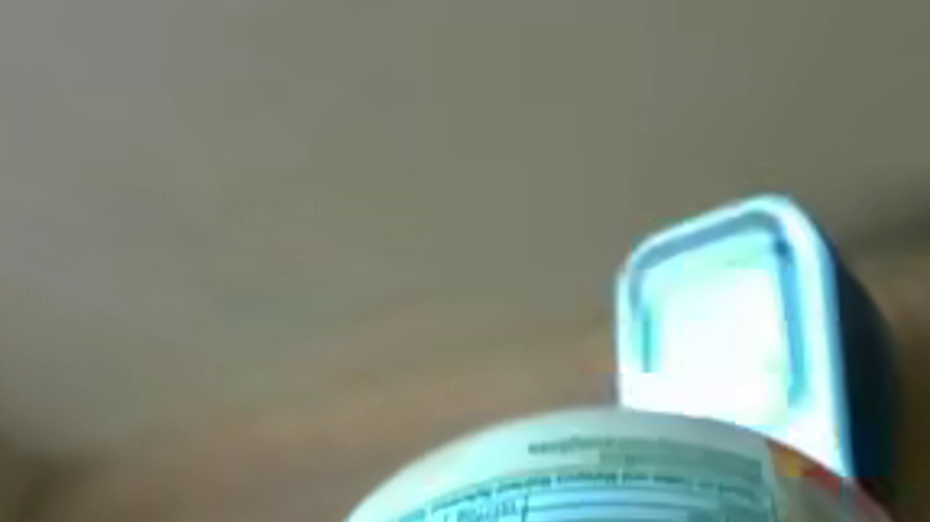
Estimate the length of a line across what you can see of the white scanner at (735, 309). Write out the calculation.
True size: about 11.1 cm
Edges: (623, 269), (891, 366)
Size in pixels = sqrt((891 - 623)^2 + (366 - 269)^2) = 285 px
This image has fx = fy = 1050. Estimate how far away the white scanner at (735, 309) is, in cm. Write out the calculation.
Depth = focal length * true size / size in pixels = 1050 * 11.1 / 285 = 40.9 cm
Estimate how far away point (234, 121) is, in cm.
49.5
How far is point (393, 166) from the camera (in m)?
0.497
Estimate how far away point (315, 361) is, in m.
0.680
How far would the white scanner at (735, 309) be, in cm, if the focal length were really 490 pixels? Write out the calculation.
Depth = focal length * true size / size in pixels = 490 * 11.1 / 285 = 19.1 cm
